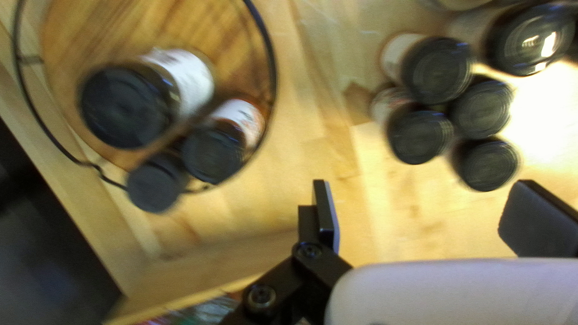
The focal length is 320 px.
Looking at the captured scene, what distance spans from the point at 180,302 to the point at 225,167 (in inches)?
7.94

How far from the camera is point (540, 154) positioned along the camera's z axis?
34.3 centimetres

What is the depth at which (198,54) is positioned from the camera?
0.933ft

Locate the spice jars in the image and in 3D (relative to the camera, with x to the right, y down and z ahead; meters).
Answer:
(436, 69), at (0.100, -0.067, 0.212)

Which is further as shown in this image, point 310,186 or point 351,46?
point 310,186

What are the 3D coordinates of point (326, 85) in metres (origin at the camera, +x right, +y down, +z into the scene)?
(0.040, -0.086, 0.326)

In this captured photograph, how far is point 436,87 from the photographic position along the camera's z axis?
8.53 inches

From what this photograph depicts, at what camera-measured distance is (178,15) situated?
0.925 ft

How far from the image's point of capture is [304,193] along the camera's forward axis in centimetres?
38.4

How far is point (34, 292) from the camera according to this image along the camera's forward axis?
50.4cm

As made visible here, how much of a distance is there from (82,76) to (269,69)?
0.608 feet

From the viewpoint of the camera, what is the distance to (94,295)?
1.959ft

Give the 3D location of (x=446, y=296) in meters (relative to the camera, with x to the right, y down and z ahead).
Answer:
(0.036, 0.029, 0.071)

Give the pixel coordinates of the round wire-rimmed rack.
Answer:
(274,72)

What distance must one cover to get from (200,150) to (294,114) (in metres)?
0.15

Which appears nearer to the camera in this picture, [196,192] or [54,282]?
[196,192]

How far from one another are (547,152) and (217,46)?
362mm

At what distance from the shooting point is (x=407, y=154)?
0.784 ft

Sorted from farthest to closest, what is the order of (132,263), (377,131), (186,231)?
(132,263) > (186,231) > (377,131)
